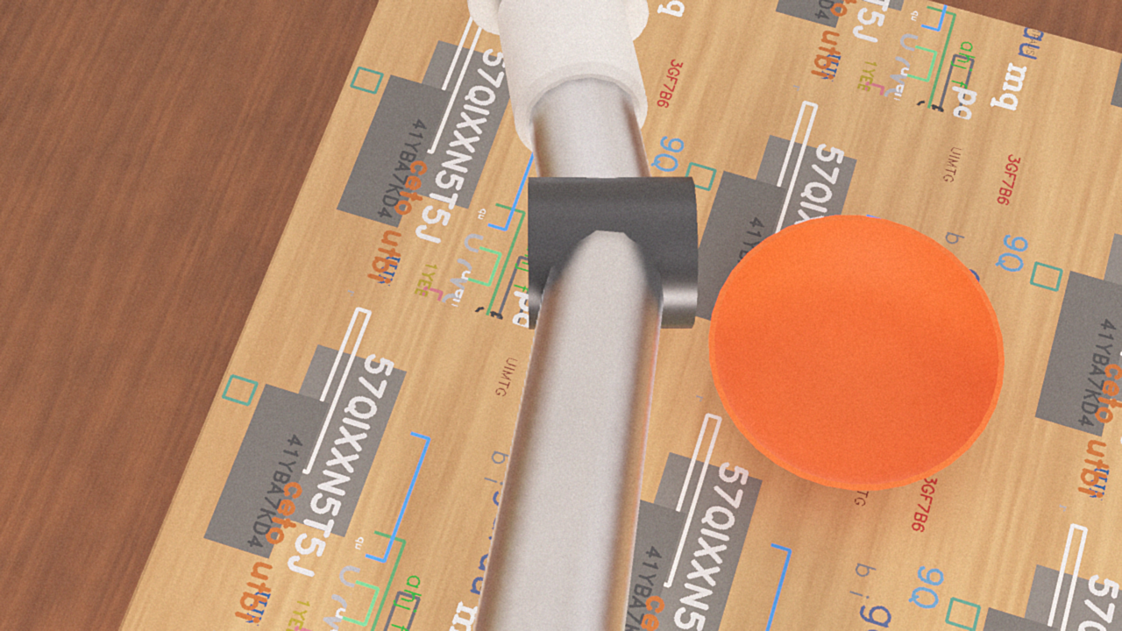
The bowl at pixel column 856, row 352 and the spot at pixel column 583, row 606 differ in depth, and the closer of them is the spot at pixel column 583, row 606.
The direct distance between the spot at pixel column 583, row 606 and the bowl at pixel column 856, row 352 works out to 53.6 centimetres.
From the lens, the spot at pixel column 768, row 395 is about 101.1 centimetres away.
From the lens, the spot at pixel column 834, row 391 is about 101.5 centimetres away.
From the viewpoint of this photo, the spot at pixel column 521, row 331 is 103.0 centimetres away.
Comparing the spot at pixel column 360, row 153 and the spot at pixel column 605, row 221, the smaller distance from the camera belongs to the spot at pixel column 605, row 221.
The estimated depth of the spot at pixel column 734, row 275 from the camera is 100.1 centimetres.
